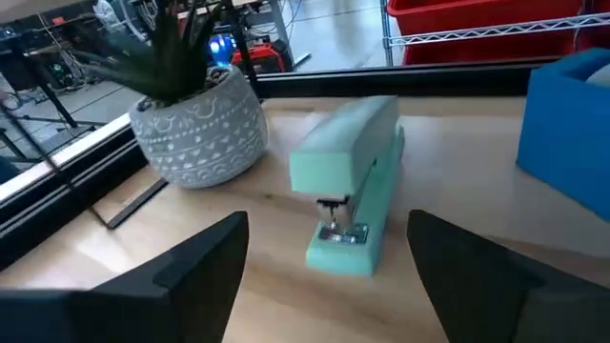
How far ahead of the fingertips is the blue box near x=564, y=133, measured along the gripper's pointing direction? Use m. 0.037
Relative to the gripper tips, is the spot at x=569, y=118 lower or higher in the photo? higher
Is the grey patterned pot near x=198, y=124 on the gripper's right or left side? left
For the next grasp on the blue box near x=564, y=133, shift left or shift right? right
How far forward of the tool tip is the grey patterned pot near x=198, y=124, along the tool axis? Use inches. 4.1
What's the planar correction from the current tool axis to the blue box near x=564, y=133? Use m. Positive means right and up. 0.105, 0.024
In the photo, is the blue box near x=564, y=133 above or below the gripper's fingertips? above
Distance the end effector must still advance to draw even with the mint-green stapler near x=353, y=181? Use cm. 2.0
